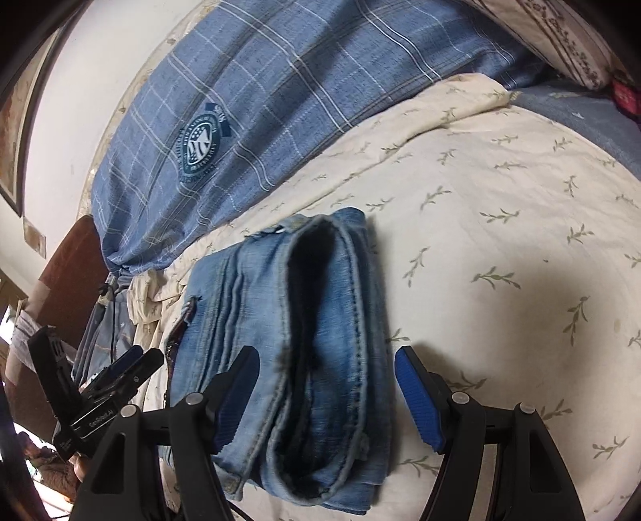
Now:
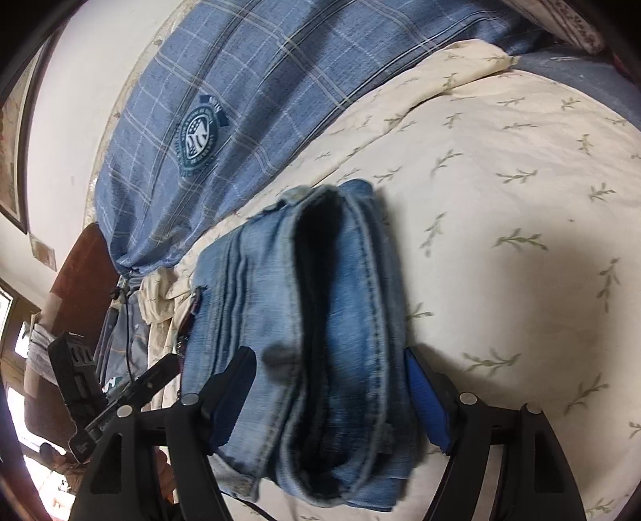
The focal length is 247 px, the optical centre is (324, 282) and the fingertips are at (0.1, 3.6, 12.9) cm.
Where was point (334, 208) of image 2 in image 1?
[327, 236]
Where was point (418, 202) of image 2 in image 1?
[405, 234]
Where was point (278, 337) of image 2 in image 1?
[269, 350]
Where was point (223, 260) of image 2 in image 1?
[220, 274]
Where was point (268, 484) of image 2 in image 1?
[250, 485]
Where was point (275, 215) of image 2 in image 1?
[273, 239]
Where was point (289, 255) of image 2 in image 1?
[284, 278]
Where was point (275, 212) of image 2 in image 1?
[273, 236]
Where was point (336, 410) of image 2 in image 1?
[318, 420]
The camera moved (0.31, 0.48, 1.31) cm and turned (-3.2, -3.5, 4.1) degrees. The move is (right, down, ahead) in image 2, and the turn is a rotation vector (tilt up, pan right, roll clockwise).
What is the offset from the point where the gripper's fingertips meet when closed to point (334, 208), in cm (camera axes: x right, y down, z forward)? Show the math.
In image 1: (327, 236)
Lens distortion: too large to triangulate
Depth: about 13.1 cm
Right of the camera: about 0.5 cm
Down from the camera: about -4.1 cm
From the fingertips = (right, down, depth) - fingertips = (0.5, -4.1, 13.1) - (0.1, 3.6, 12.9) = (0.4, -7.7, 0.2) cm
Between the fingers? no
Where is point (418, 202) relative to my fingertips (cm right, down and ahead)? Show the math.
In image 1: (405, 234)
Lens distortion: too large to triangulate
Depth: about 14.6 cm
Right of the camera: about 6.1 cm
Down from the camera: about -5.3 cm
From the fingertips = (right, down, depth) - fingertips = (6.1, -5.3, 14.6) - (0.1, 3.6, 12.9) = (6.0, -8.9, 1.7) cm
Between the fingers? no
